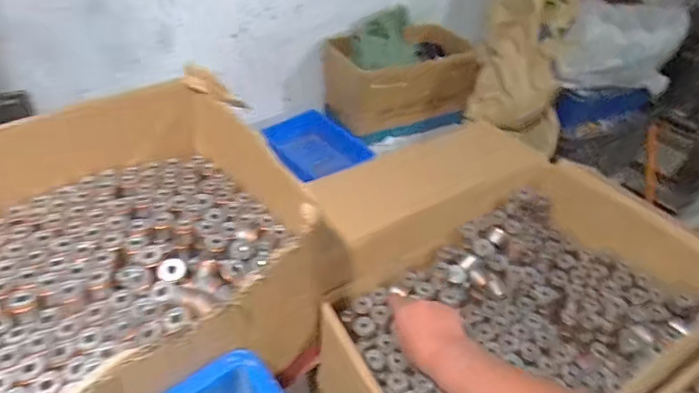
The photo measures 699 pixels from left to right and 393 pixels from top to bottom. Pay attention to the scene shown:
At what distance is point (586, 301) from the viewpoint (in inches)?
27.74

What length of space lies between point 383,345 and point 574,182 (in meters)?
0.422

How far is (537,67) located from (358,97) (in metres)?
0.555

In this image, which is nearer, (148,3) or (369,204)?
(369,204)

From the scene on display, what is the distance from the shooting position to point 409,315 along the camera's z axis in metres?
0.590

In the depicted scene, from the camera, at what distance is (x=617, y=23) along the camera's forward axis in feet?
4.712

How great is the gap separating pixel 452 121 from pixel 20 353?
1.084 m

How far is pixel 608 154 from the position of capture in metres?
1.672

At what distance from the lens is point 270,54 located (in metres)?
1.213

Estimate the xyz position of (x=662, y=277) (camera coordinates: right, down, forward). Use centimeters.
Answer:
(45.7, 11.8, 71.3)

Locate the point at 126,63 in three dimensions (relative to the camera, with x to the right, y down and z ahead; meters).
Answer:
(-0.458, -0.272, 1.001)

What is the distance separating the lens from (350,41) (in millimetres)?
1252

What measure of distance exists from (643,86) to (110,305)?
1813 millimetres

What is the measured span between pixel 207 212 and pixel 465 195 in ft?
1.223

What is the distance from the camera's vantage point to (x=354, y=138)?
1.234 metres

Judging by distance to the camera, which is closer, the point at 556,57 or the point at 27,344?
the point at 27,344

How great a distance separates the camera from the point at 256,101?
4.080ft

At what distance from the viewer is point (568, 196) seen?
0.838 m

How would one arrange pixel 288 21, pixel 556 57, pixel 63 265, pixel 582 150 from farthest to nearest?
1. pixel 582 150
2. pixel 556 57
3. pixel 288 21
4. pixel 63 265

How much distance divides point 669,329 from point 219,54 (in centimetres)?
100.3

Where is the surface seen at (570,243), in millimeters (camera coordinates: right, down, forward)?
(362, 77, 801)

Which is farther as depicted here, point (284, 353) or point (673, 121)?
point (673, 121)

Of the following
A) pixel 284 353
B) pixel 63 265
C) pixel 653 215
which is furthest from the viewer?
pixel 653 215
